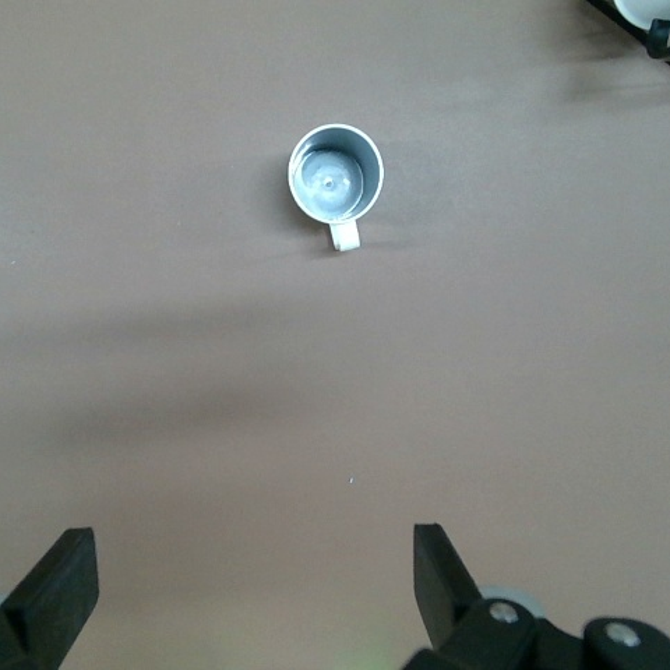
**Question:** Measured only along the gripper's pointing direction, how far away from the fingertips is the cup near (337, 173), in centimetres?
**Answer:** about 39.7 centimetres

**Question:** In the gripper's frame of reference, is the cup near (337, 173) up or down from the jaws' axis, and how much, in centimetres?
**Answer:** up by 17.8 centimetres

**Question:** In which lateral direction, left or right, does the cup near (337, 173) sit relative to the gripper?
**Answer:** right

